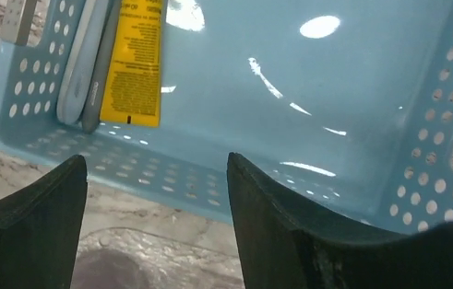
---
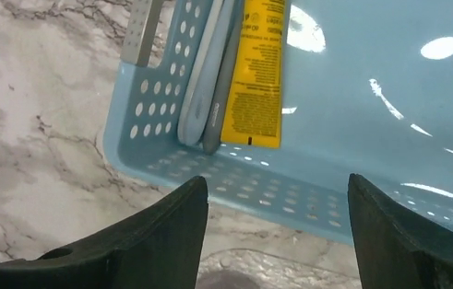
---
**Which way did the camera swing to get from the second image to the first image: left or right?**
right

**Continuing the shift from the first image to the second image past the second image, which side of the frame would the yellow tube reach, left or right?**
right

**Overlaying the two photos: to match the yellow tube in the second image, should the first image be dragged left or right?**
right

